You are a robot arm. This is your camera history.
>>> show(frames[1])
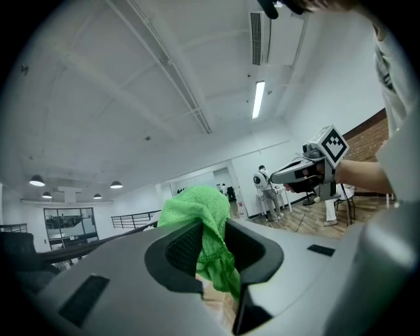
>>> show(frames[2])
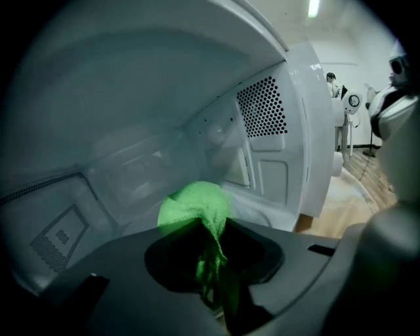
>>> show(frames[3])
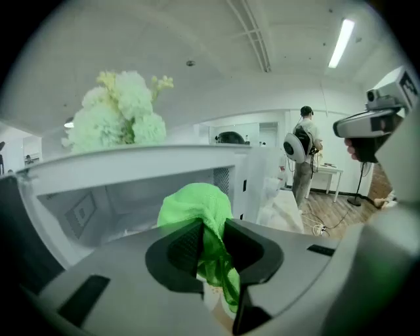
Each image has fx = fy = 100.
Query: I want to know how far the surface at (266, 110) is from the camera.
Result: It's roughly 2.34 metres from the lens.
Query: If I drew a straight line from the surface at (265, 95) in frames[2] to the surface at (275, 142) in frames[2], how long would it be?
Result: ~0.05 metres
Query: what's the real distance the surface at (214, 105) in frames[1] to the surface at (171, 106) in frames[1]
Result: Around 1.22 metres, point to point.
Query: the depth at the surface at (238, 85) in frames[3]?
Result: Looks like 2.54 metres.
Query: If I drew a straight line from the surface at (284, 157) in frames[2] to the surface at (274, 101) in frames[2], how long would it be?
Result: Close to 0.06 metres.
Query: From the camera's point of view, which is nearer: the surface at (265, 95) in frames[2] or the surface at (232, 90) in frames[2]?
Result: Looks like the surface at (265, 95) in frames[2].
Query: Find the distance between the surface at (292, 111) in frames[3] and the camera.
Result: Roughly 2.00 metres.
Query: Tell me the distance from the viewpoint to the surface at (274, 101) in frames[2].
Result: I'd estimate 0.08 metres.
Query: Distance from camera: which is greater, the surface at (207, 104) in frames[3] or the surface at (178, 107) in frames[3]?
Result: The surface at (178, 107) in frames[3] is deeper.
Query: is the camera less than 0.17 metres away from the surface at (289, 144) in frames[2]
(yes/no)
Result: yes
